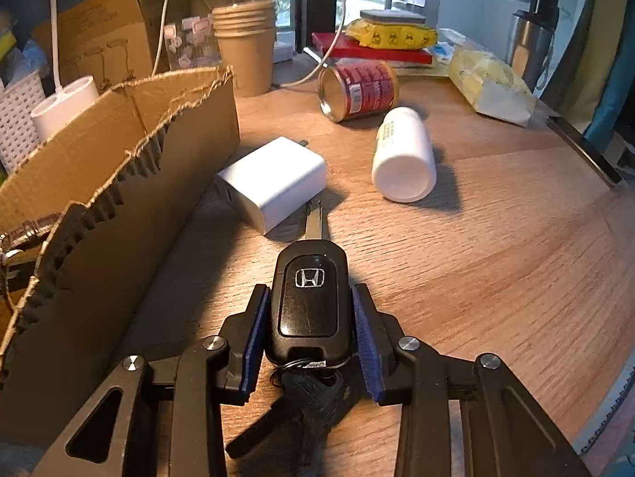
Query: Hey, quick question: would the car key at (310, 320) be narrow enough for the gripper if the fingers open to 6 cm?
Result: yes
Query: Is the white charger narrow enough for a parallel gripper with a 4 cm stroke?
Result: no
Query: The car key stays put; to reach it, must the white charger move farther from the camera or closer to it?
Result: closer
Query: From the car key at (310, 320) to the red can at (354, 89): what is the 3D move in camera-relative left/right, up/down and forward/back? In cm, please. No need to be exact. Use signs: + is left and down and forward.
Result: [-4, -15, 12]
